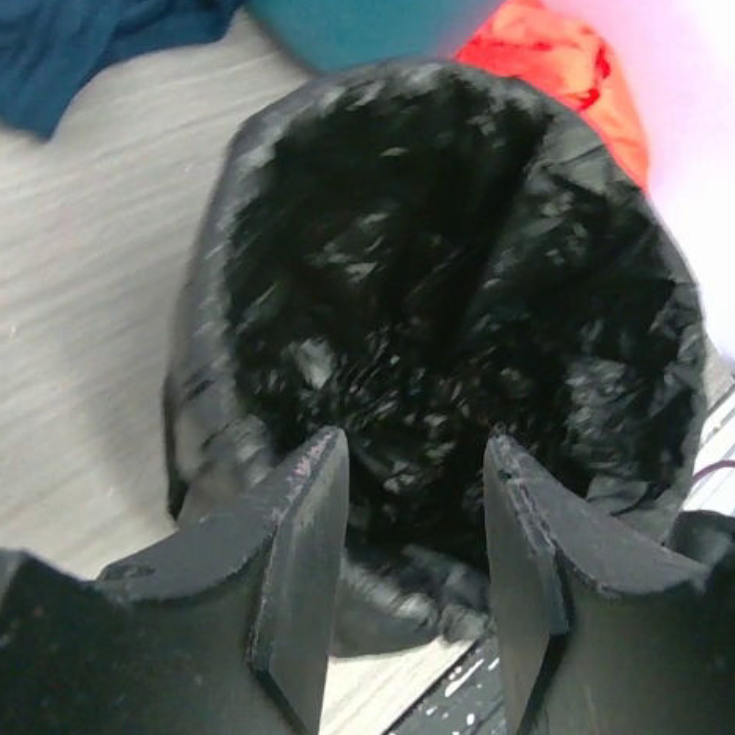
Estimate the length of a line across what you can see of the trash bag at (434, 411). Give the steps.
Real size ~ 23.9 cm
Endpoints: (434, 63), (434, 636)
Size in pixels = 636 - 63 = 573 px
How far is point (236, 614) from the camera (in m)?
0.062
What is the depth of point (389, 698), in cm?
50.5
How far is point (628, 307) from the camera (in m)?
0.364
